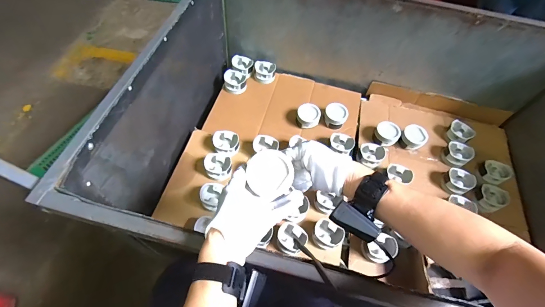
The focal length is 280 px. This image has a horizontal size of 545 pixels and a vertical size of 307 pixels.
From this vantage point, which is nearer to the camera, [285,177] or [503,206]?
[285,177]

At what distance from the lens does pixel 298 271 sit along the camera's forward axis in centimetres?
39.3

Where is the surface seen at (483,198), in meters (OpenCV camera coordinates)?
(0.600, 0.128, 0.799)

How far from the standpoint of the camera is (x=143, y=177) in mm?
693

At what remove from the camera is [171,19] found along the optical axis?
0.666 metres

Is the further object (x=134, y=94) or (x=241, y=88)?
(x=241, y=88)

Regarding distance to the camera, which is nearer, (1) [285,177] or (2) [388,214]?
(2) [388,214]

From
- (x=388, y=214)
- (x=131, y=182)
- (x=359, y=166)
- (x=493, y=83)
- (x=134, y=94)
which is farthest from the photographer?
(x=493, y=83)

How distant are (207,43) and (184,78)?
0.161 meters

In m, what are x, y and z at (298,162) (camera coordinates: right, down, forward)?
(0.045, 0.015, 0.481)

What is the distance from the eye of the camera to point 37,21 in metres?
1.442

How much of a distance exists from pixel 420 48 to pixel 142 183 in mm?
889

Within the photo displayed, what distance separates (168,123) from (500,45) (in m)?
0.952

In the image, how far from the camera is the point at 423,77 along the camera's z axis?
94.3 centimetres

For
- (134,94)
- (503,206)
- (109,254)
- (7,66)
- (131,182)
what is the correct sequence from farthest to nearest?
(7,66) → (109,254) → (503,206) → (131,182) → (134,94)

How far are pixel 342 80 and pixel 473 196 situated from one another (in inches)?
21.94

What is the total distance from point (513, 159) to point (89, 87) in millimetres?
1814

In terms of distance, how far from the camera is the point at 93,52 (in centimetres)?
146.8

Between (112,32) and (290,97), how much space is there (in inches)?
45.68

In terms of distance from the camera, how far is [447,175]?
83.9 cm

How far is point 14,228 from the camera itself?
3.161 ft

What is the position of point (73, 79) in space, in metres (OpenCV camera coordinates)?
(-0.983, -0.365, 1.390)

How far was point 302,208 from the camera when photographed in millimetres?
753
